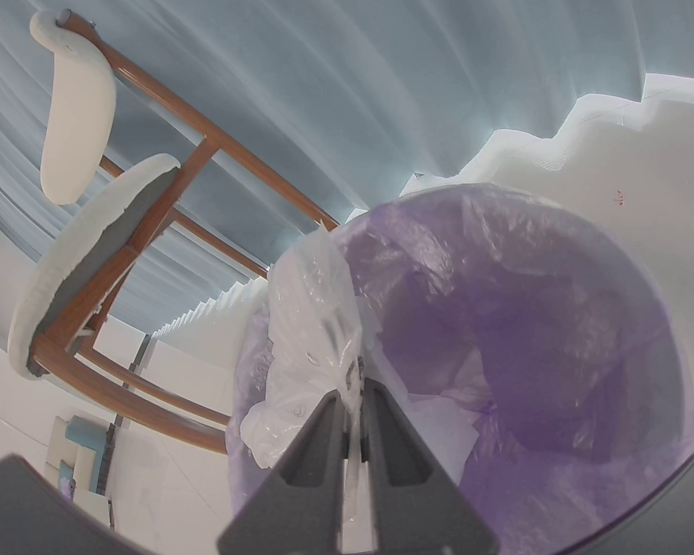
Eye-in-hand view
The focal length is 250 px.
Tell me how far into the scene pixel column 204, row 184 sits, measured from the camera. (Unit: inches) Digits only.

23.1

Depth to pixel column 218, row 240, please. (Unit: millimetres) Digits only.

663

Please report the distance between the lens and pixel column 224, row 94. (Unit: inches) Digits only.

16.1

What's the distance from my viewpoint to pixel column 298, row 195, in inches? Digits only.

18.1

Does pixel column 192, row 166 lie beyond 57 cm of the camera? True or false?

False.

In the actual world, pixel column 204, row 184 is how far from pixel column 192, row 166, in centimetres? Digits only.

27.4

